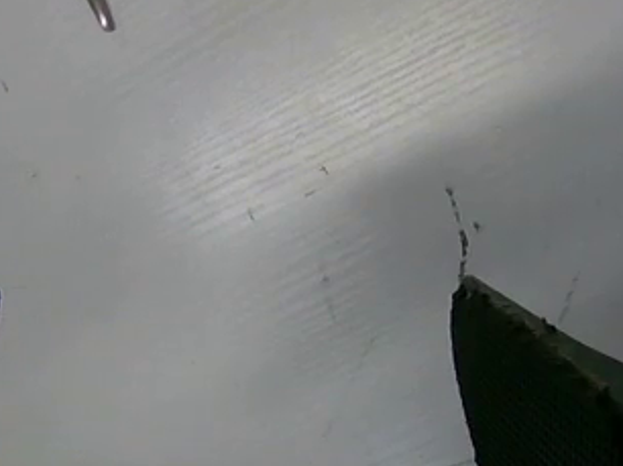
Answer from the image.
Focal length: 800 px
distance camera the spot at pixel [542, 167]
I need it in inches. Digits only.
10.4
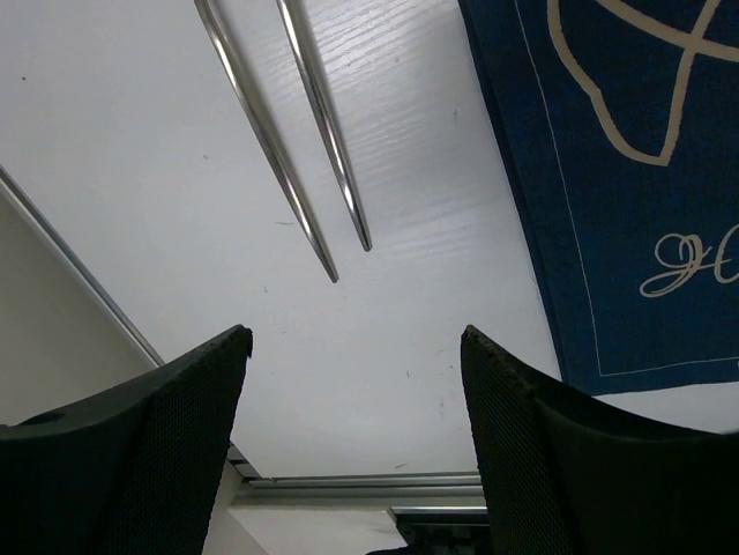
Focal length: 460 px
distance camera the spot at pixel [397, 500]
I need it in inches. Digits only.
16.2
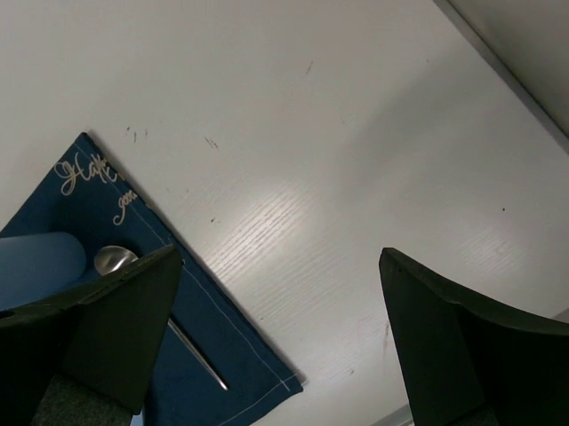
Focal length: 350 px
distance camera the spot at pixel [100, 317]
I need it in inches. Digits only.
3.5
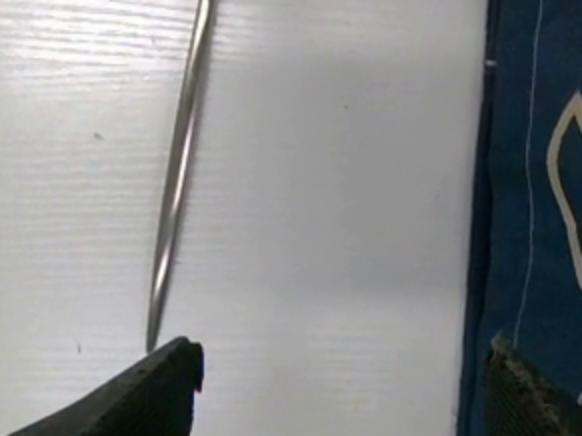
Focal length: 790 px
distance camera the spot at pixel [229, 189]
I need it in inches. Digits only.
12.9
